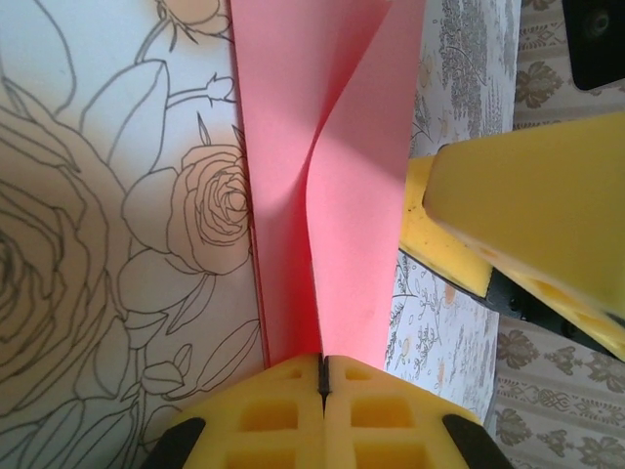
Question: you're the gripper. is the paper located at [328, 78] less than 1.8 inches from your fingertips?
Answer: nope

